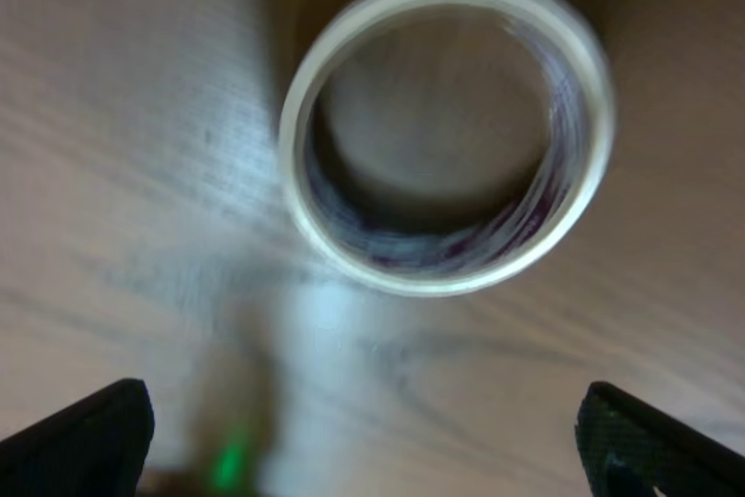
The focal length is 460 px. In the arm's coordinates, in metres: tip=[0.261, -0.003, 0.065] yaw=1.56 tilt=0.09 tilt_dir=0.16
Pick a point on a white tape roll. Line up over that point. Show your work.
White tape roll: at (411, 265)
Where the gripper would land: (355, 262)
Offset right in the image: about 0.019 m
Offset up in the image: about -0.006 m
Image right, in the arm's axes = (cos(yaw), sin(yaw)) = (cos(1.56), sin(1.56)) = (0.011, 1.000)
Image up, in the arm's axes = (-sin(yaw), cos(yaw)) = (-1.000, 0.011)
Move = offset right * image right + offset up * image up = 0.019 * (0.011, 1.000) + (-0.006) * (-1.000, 0.011) = (0.006, 0.019) m
Goal = tip + move = (0.261, -0.003) + (0.006, 0.019) = (0.267, 0.016) m
Length of the move = sqrt(0.006^2 + 0.019^2) = 0.01992 m
Lined up before moving (within 0.02 m)? 0.01992 < 0.02, so yes
